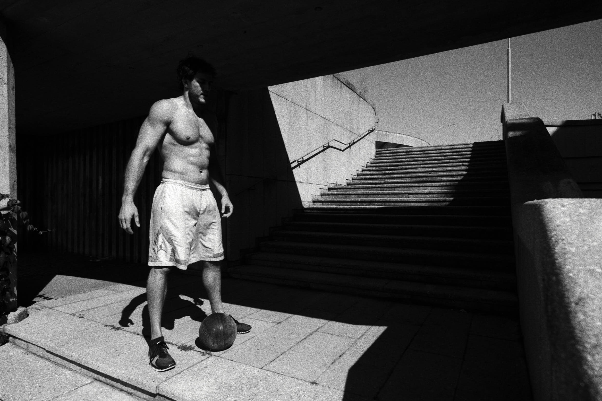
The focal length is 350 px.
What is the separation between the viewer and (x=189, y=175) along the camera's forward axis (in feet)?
9.27

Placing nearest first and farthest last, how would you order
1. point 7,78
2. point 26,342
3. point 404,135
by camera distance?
point 26,342
point 7,78
point 404,135

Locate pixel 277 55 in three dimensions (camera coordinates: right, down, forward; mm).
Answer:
(-296, -1808, 4426)

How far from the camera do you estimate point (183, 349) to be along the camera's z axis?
8.91ft

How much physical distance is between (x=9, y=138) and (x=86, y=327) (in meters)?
2.06

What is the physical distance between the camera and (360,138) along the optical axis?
1077 centimetres

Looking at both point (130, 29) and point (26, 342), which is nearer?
point (26, 342)

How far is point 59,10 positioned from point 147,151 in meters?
2.13

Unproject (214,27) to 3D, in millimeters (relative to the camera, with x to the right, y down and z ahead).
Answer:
(-918, -1842, 3779)

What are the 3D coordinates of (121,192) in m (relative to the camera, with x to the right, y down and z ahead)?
(-3.70, -0.17, 7.27)

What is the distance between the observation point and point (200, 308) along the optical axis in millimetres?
3908

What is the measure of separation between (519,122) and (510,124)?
0.42ft

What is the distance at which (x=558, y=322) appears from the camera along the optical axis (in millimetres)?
1005

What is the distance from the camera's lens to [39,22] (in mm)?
3747

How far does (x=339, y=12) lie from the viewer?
3.50 meters

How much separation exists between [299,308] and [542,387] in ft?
8.80

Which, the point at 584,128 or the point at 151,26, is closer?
the point at 151,26

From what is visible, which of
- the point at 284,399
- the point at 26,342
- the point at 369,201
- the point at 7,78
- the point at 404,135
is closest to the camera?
the point at 284,399

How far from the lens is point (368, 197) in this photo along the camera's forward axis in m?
7.83

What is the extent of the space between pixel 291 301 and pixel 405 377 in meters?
2.10

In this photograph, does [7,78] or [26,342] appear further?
[7,78]

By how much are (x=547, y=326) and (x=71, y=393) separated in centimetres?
265

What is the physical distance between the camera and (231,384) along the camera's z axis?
7.12ft
